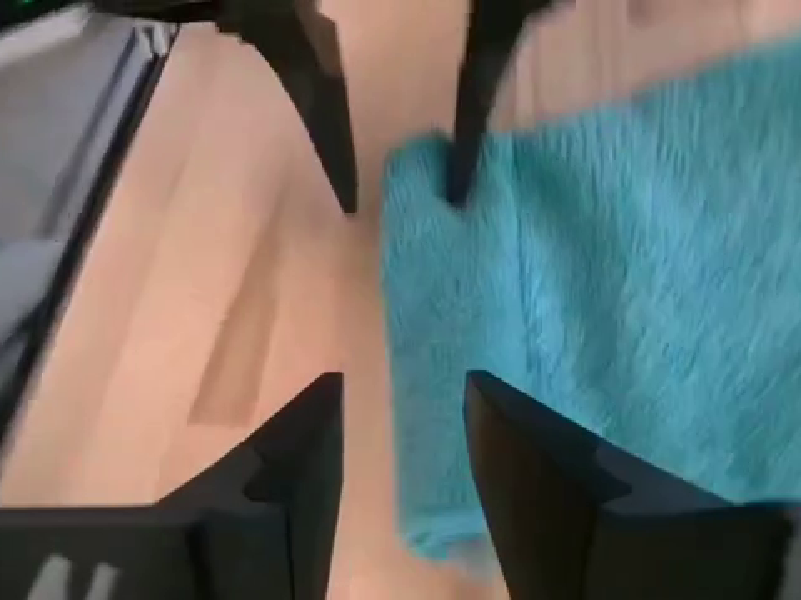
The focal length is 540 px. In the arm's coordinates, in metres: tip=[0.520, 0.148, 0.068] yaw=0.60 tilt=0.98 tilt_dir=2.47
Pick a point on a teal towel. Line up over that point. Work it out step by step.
Teal towel: at (646, 277)
Going straight down, the gripper lands at: (477, 468)
Gap right in the image ≈ 0.057 m
Gap up in the image ≈ 0.047 m
Image right, in the arm's axes = (cos(yaw), sin(yaw)) = (cos(0.60), sin(0.60)) = (0.825, 0.565)
Image up, in the arm's axes = (-sin(yaw), cos(yaw)) = (-0.565, 0.825)
Move = gap right × image right + gap up × image up = 0.057 × (0.825, 0.565) + 0.047 × (-0.565, 0.825) = (0.020, 0.071) m
Goal = tip + move = (0.520, 0.148) + (0.020, 0.071) = (0.540, 0.219) m
Length of the move = √(0.020² + 0.071²) = 0.074 m
Lined up to begin with (within 0.02 m)? 0.074 ≥ 0.02, so no
